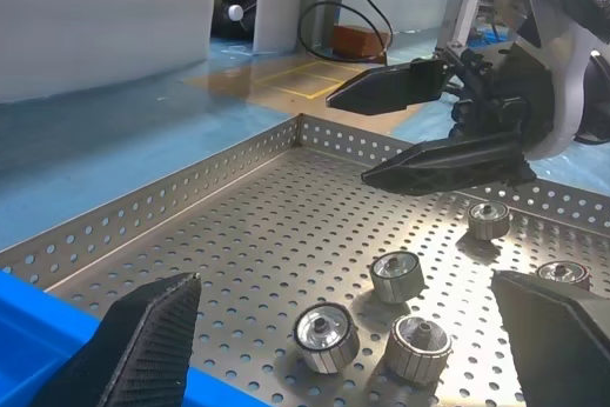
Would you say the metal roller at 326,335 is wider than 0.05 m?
No
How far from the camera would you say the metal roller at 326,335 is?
Roughly 27.2 cm.
